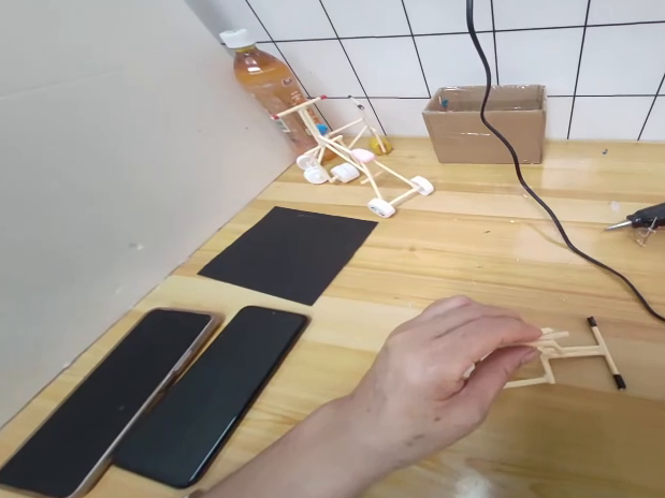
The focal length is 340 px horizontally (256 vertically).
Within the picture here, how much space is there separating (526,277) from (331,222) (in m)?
0.34

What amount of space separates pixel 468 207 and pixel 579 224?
0.13 m

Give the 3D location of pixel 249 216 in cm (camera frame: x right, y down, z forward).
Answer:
(-9.9, -5.8, 52.0)

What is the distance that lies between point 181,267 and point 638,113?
615 millimetres

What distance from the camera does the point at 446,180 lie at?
43.1 cm

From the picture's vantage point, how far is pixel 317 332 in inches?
13.90

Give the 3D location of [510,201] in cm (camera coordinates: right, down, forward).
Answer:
(20.1, -7.3, 35.6)

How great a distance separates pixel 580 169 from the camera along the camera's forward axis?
34.6 cm

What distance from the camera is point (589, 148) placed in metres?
0.36

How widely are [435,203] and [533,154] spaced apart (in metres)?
0.16

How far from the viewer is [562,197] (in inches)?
13.01

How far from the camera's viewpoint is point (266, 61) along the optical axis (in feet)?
1.42

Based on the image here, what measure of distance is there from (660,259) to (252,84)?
1.713 feet

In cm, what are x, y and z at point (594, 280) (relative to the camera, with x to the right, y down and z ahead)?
(23.1, 4.4, 25.3)

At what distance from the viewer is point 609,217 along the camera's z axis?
0.28m

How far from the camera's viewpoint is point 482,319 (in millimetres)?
167

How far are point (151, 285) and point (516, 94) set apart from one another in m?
0.52

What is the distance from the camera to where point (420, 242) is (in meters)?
0.37
